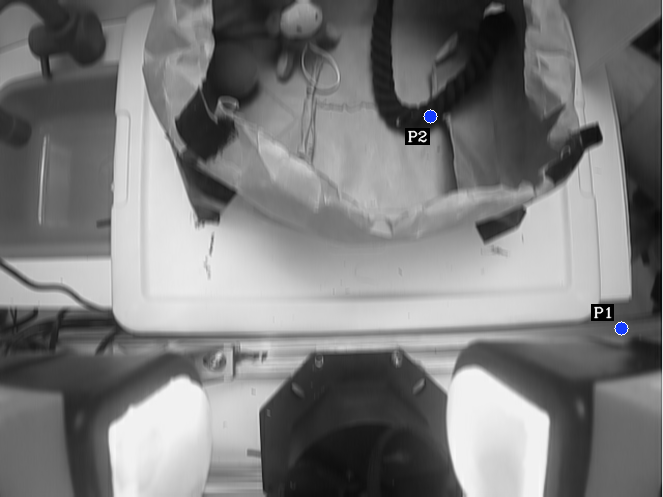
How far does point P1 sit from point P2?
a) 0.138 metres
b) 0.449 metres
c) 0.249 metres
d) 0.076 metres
c)
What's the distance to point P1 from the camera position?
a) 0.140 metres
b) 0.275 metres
b)
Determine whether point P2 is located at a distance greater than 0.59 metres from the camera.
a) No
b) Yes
a)
